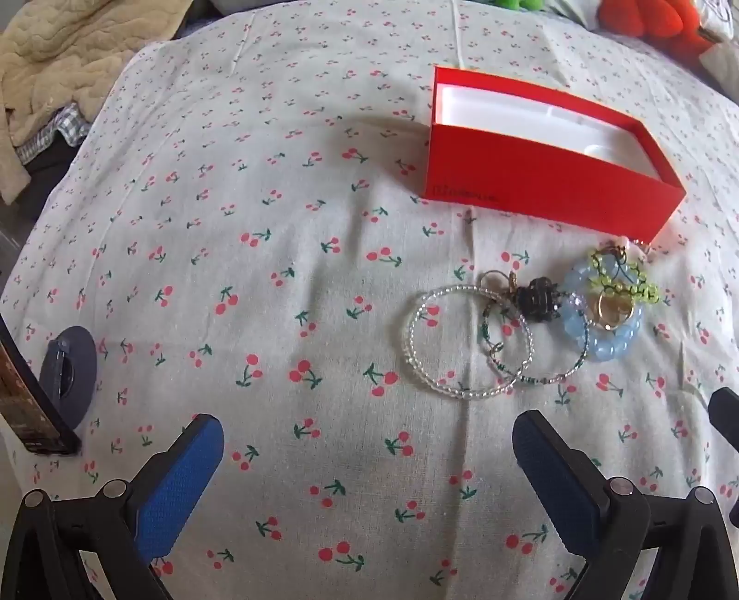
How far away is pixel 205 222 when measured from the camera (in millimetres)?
208

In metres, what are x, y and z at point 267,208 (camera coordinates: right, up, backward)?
(-0.066, 0.066, -0.207)

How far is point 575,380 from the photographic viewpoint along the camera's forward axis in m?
0.15

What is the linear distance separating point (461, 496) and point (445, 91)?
0.825 ft

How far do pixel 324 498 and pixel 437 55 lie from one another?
43.7cm

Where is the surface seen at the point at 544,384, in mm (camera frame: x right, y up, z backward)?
(84, -35, -146)

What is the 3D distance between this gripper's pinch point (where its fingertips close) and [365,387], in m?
0.02

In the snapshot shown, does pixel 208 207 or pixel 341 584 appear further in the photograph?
pixel 208 207

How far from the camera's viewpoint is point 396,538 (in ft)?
0.38

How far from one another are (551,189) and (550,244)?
3.4 centimetres

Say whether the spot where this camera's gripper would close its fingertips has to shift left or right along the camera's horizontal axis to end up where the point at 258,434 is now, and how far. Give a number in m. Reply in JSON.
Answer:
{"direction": "left", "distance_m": 0.050}

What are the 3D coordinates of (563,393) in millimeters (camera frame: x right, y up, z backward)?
(94, -40, -143)

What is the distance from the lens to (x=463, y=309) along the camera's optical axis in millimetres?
169

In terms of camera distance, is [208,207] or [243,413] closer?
[243,413]

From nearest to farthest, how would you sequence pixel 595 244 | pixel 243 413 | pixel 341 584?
pixel 341 584, pixel 243 413, pixel 595 244

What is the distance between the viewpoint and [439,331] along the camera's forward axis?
164 mm

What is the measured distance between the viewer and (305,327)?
169 millimetres

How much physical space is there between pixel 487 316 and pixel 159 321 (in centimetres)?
18.7

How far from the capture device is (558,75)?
0.940ft

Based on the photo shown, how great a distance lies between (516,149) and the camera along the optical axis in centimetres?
16.0

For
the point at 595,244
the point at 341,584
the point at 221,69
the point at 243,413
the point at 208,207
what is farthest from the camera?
the point at 221,69

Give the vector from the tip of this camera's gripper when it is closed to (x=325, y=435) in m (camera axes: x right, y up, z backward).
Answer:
(-0.019, -0.019, -0.009)

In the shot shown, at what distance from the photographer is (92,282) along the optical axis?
0.21 m

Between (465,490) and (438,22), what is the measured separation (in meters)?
0.51

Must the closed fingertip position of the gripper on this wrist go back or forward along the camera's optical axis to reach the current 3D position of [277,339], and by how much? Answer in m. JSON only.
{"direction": "forward", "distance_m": 0.036}

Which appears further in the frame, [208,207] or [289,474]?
[208,207]

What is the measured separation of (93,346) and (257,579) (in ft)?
0.62
